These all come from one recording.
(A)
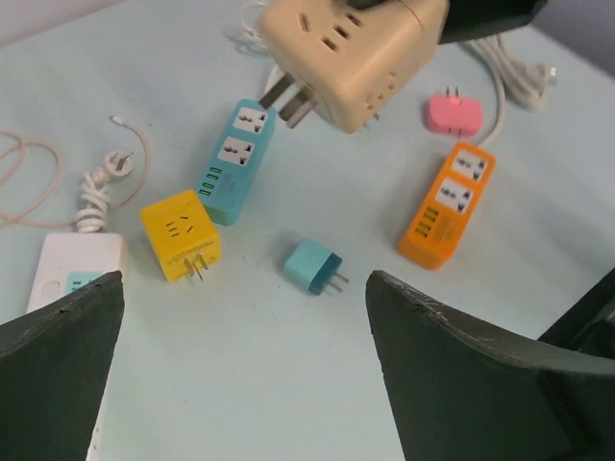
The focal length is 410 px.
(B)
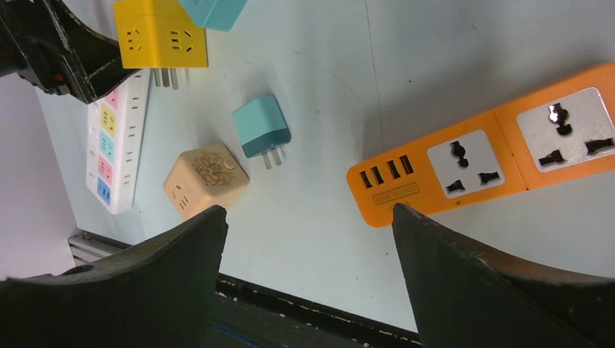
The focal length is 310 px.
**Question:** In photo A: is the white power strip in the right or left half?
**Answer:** Left

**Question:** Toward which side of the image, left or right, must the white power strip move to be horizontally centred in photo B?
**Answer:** Right

